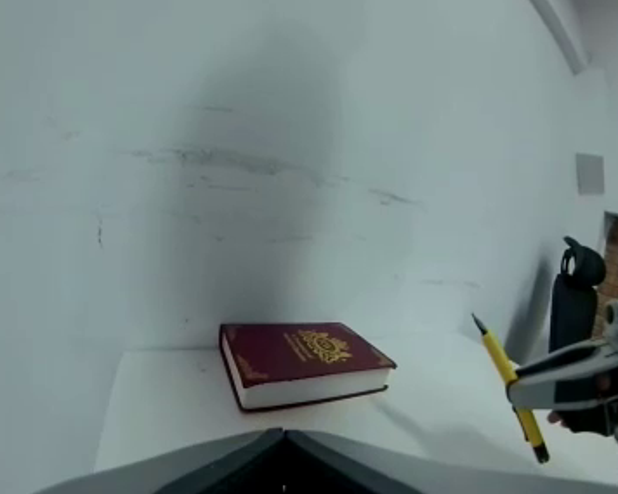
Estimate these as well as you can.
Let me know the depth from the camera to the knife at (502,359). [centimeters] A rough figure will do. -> around 20 cm
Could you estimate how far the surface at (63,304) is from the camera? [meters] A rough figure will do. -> around 0.27 m
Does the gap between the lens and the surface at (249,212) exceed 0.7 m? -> no
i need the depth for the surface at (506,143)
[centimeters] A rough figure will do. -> around 67 cm
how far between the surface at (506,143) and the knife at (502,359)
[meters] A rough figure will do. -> around 0.73 m
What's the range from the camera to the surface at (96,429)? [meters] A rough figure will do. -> around 0.29 m
